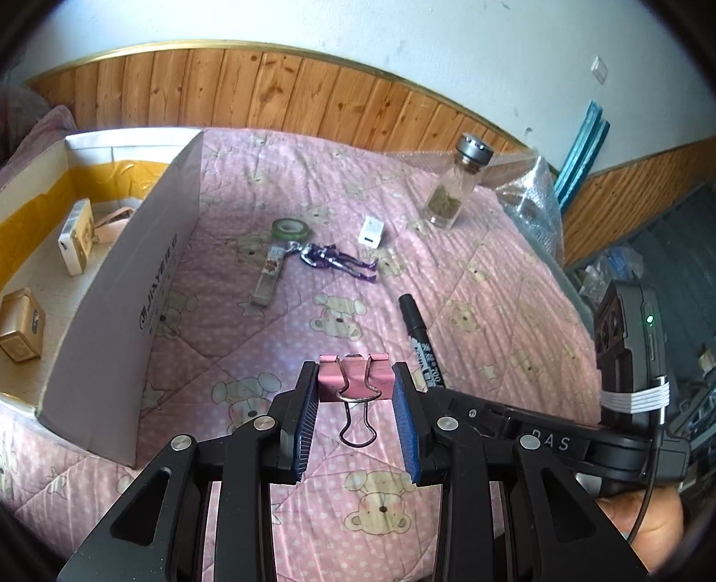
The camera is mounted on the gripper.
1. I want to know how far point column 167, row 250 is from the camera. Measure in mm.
205 millimeters from the camera.
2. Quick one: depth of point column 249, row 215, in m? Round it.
0.35 meters.
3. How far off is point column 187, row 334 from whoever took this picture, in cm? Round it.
It's about 21 centimeters away.
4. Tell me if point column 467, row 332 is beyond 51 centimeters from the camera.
nope
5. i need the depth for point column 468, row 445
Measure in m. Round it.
I'd say 0.07 meters.
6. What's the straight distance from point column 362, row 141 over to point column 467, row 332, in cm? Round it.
Somewhere around 56 centimeters.
